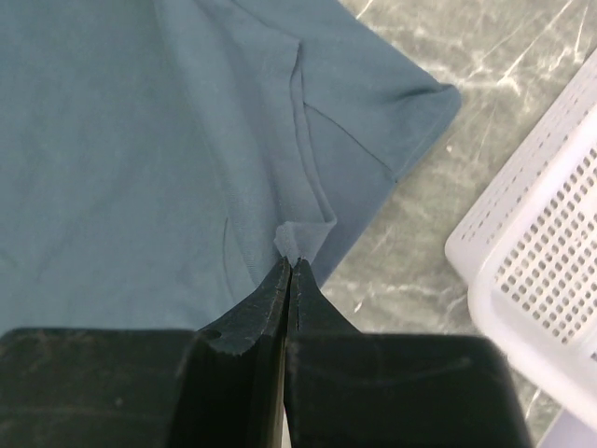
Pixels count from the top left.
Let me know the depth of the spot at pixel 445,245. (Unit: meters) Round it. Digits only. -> 0.31
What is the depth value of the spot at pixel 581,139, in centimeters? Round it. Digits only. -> 21
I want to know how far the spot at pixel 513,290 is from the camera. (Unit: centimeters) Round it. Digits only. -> 33
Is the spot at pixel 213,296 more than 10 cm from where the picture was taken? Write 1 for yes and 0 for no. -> 1
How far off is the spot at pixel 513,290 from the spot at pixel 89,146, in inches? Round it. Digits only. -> 15
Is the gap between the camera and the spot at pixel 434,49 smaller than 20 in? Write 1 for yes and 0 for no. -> 1
